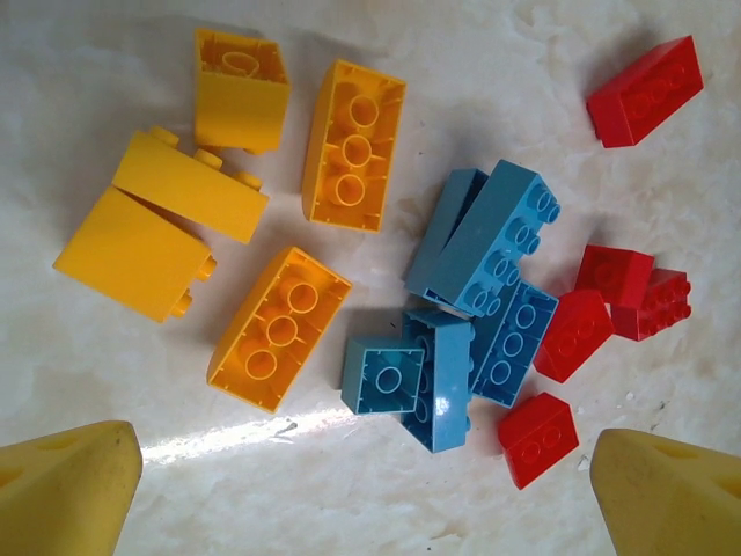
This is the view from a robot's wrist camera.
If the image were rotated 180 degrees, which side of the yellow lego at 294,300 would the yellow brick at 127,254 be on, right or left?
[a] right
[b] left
[a]
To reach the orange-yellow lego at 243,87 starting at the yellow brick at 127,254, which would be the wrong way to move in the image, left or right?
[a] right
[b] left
[b]
